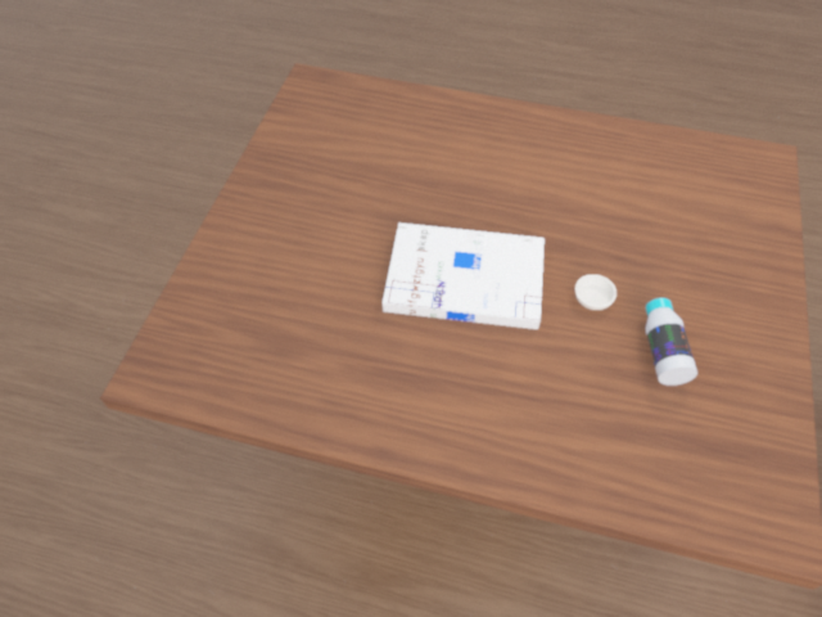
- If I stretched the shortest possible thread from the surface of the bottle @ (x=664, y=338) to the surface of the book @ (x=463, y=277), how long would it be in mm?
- 127 millimeters
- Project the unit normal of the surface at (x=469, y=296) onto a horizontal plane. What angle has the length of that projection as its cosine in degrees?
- 90°
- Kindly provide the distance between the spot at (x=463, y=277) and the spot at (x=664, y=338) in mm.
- 254 millimeters
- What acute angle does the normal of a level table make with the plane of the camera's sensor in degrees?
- 55°
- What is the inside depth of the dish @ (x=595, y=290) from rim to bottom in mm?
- 13 millimeters
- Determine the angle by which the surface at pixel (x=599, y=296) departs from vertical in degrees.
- 89°
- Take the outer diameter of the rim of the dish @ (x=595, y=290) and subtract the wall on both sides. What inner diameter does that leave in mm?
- 47 millimeters
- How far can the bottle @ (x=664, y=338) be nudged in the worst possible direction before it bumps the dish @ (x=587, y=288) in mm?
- 38 millimeters
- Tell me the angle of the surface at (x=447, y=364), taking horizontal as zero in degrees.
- 0°
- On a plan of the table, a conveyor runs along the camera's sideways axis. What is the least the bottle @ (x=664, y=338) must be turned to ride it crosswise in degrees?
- 1°
